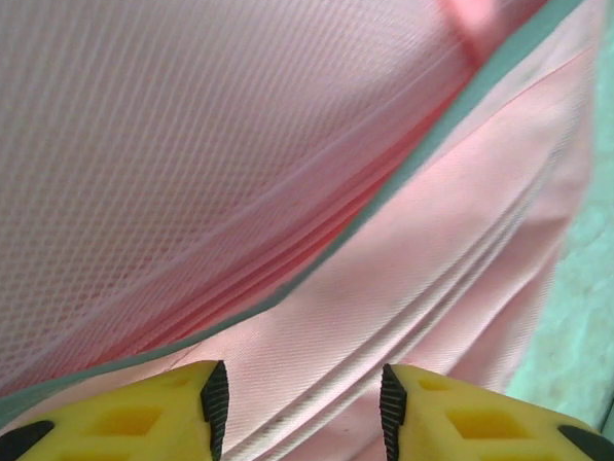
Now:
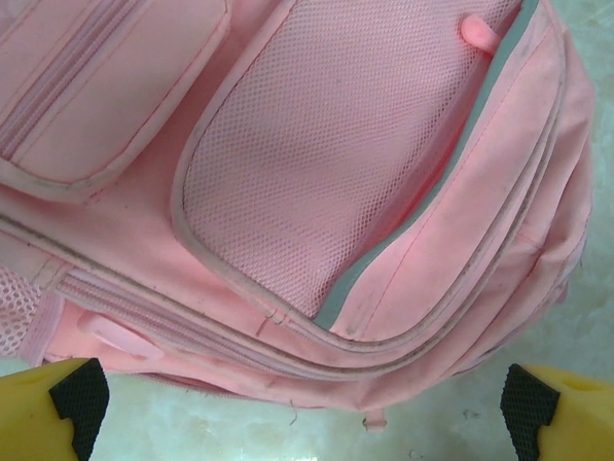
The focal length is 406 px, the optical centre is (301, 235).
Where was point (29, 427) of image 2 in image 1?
on the gripper
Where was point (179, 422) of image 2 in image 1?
out of view
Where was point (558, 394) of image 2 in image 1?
on the gripper
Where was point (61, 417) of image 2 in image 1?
on the gripper
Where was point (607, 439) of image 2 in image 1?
on the gripper
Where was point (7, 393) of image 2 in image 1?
on the gripper
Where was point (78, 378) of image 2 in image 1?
on the gripper
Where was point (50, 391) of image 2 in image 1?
on the gripper
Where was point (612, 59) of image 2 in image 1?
out of view
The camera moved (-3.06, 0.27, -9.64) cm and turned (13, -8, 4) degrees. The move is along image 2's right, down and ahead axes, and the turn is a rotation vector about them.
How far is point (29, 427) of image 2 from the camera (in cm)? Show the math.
Same point in image 1: it moves with the camera, so can't triangulate
Estimated depth ≈ 7.0 cm
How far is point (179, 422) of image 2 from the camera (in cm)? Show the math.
Same point in image 1: out of view, so can't triangulate
Estimated depth ≈ 22.4 cm
